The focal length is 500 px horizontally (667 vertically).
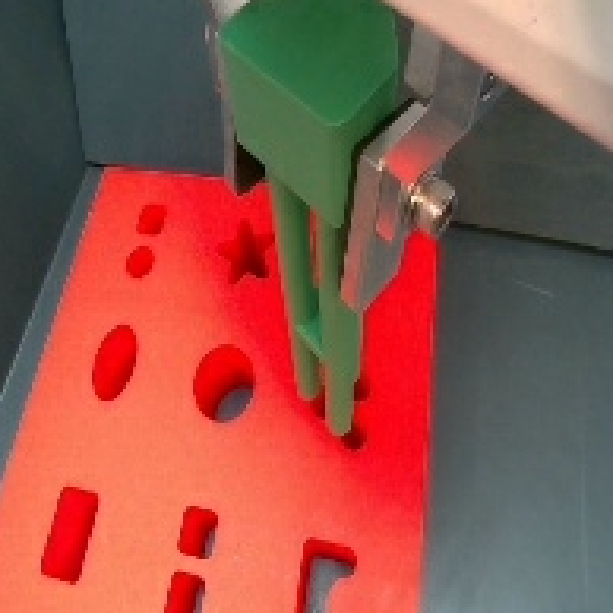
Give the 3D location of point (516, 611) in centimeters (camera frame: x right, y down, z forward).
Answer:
(11.4, 12.5, 27.3)

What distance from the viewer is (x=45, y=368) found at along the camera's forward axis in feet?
0.952

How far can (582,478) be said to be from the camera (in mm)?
295

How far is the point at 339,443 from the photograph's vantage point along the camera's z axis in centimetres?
26.2

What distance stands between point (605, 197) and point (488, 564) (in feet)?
0.628

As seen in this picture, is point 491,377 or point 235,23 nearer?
point 235,23

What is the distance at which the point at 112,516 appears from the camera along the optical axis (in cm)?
25.5

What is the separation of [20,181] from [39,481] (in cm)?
18.0

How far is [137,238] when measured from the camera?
31.9 centimetres

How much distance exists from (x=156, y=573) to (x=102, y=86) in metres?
0.288

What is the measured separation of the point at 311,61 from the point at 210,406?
0.719 ft

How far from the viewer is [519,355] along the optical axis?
325 millimetres

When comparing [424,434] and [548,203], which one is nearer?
[424,434]

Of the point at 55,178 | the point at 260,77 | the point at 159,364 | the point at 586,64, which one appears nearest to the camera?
the point at 586,64

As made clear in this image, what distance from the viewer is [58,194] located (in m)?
0.384

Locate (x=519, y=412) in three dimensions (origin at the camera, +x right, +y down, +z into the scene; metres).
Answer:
(0.131, 0.049, 0.312)

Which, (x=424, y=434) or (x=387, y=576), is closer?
(x=387, y=576)

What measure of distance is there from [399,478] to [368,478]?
1.6 cm

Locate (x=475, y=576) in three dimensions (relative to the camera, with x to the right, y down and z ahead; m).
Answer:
(0.095, 0.114, 0.280)

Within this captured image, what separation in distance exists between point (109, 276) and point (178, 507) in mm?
124

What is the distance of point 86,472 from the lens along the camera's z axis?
0.265 m

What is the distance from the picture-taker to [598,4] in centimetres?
7.0

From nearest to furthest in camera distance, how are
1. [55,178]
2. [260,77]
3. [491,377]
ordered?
[260,77] < [491,377] < [55,178]
